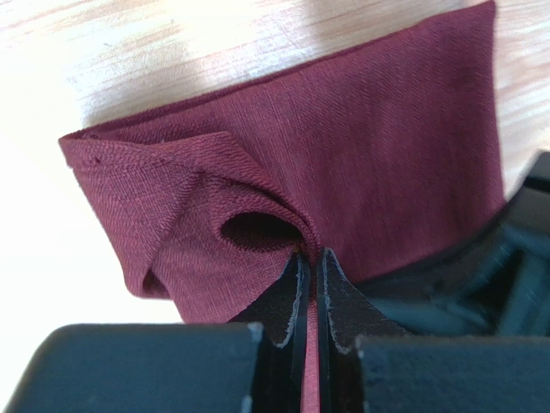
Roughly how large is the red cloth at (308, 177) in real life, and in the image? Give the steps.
Real size ≈ 17.6 cm
Opposite edges: (110, 241), (495, 117)
Apparent size = √((495 − 110)² + (241 − 117)²) = 404 px
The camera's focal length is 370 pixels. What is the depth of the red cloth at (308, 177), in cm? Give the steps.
Depth = focal length × real size / apparent size = 370 × 17.6 / 404 = 16.1 cm
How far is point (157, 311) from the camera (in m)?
0.172
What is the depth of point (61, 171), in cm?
14.0
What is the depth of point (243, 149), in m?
0.148
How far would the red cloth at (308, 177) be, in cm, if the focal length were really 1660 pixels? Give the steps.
Depth = focal length × real size / apparent size = 1660 × 17.6 / 404 = 72.3 cm
